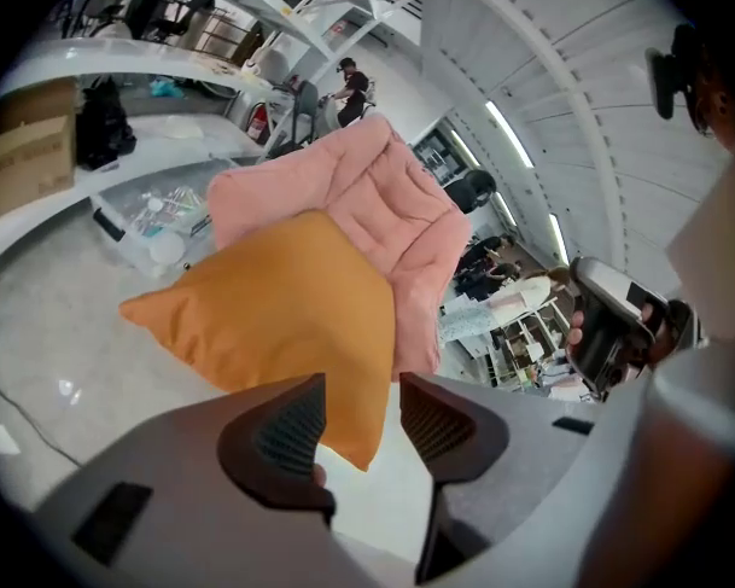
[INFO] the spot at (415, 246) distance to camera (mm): 708
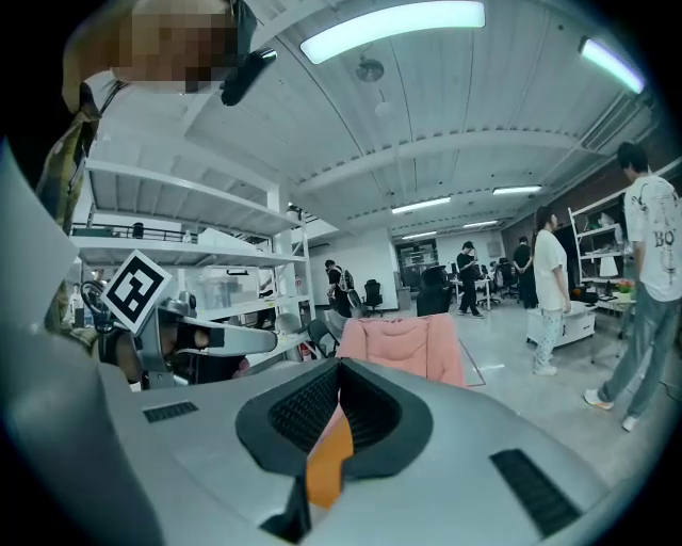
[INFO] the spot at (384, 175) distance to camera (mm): 2534
